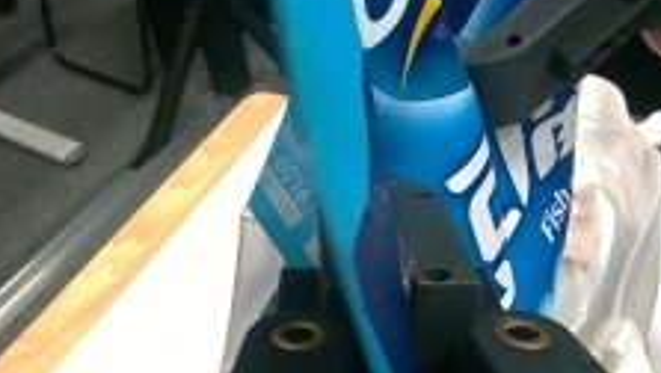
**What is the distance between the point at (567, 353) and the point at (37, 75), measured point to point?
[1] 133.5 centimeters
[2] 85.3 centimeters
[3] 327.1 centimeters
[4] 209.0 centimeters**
[4]

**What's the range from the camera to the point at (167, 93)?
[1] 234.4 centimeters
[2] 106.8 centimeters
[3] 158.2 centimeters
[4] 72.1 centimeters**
[3]

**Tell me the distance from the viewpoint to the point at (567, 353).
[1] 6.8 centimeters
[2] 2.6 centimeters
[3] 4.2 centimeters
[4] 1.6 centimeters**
[1]

